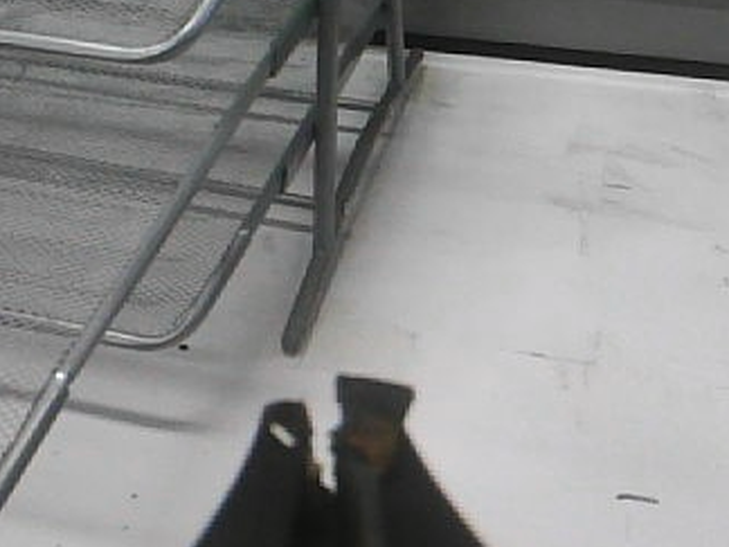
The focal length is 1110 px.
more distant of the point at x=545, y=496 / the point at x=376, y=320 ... the point at x=376, y=320
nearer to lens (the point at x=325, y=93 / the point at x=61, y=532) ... the point at x=61, y=532
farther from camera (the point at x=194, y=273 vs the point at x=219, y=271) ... the point at x=194, y=273
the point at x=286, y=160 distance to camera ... 47.7 cm
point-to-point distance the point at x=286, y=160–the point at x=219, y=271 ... 6.6 cm
